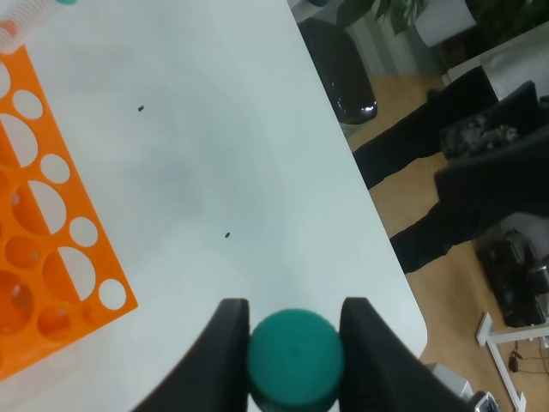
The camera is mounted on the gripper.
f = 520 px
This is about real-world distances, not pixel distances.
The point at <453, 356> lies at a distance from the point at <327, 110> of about 2.1 m.
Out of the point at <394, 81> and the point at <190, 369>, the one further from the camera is the point at <394, 81>.
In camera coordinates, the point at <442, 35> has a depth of 3.4 m.
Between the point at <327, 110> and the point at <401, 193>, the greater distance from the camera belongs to the point at <401, 193>.
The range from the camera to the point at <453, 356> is 2.4 m.
